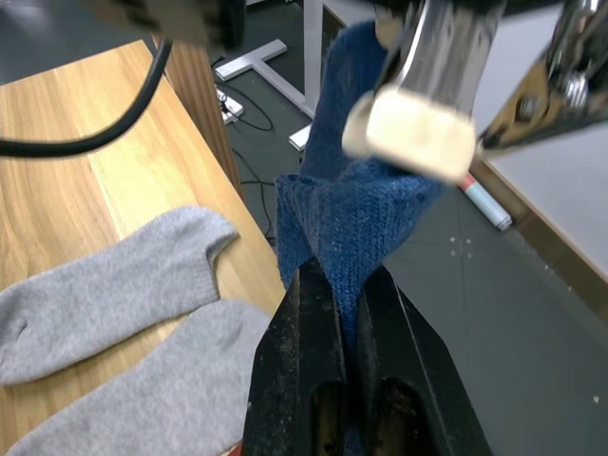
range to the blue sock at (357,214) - 2.7 inches.
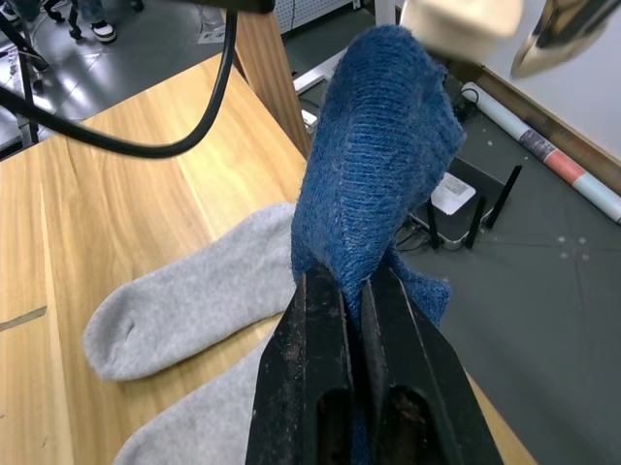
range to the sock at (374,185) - 3.3 inches.
